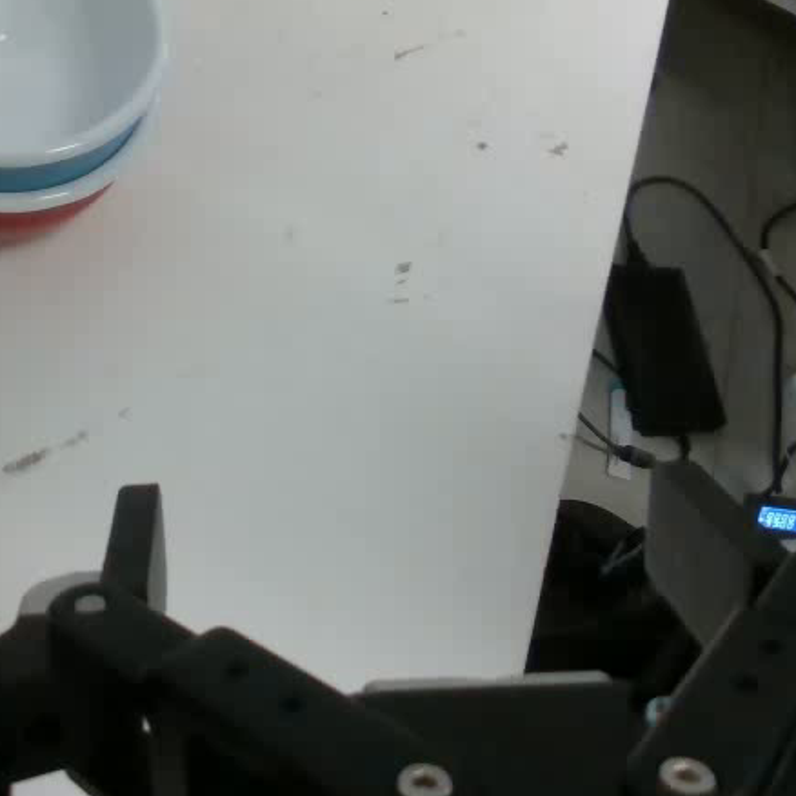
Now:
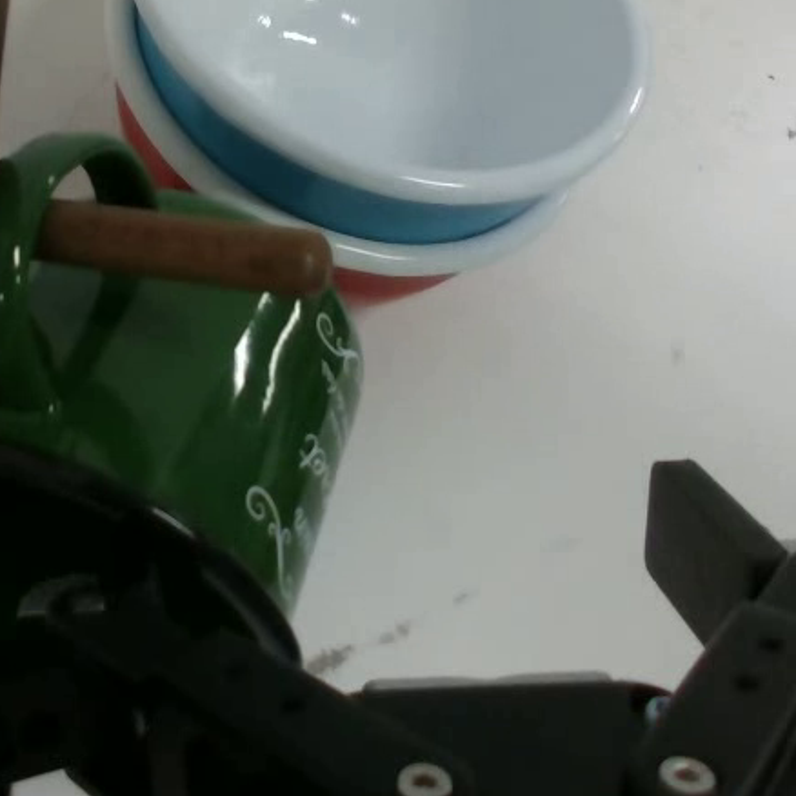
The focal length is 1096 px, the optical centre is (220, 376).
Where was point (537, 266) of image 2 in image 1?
[182, 183]
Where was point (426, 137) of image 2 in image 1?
[67, 110]
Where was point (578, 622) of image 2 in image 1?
[204, 414]
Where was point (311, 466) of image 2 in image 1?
out of view
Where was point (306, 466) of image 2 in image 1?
out of view
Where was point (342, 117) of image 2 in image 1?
[10, 104]
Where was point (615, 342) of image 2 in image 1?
[240, 229]
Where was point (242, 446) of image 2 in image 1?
out of view
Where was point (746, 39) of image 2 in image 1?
out of view
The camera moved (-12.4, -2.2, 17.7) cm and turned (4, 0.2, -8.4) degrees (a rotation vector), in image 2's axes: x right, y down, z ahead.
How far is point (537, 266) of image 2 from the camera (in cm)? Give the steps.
Same point in image 1: (182, 183)
Lens distortion: small
Without the rotation = (182, 183) rotated by (-4, -0.2, 8.4) degrees = (201, 257)
Parallax in x = 201 - 537 = -336 px
Pixels from centre = 201 - 220 = -19 px
Depth = (focal length * move right - pixels from centre * move ahead) / parallax = (1096 * (-12.4) - (-19) * 17.7) / (-336) = (-13590.4 - (-336.3)) / (-336) = -13254.1 / (-336) = 39.4 cm
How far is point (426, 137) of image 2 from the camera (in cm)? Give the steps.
Same point in image 1: (67, 110)
Lens distortion: small
Without the rotation = (67, 110) rotated by (-4, -0.2, 8.4) degrees = (100, 170)
Parallax in x = 100 - 426 = -326 px
Pixels from centre = 100 - 220 = -120 px
Depth = (focal length * move right - pixels from centre * move ahead) / parallax = (1096 * (-12.4) - (-120) * 17.7) / (-326) = (-13590.4 - (-2124)) / (-326) = -11466.4 / (-326) = 35.2 cm
